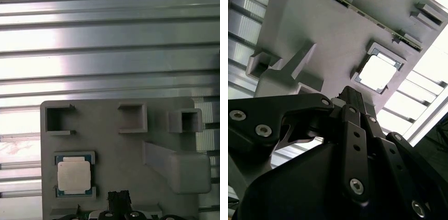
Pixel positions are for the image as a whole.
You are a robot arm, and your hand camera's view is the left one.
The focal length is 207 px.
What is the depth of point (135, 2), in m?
0.299
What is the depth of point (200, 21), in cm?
30.1
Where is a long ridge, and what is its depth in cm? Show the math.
Position in the image: (176, 166)
Edge pixels: (171, 189), (179, 152)
Apparent span = sqrt((179 - 171)^2 + (189 - 152)^2) = 38 px
Actual span ≈ 2.9 cm
Distance from the camera = focal length * actual span / apparent span = 207 * 2.9 / 38 = 15.8 cm
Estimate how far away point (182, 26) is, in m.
0.300
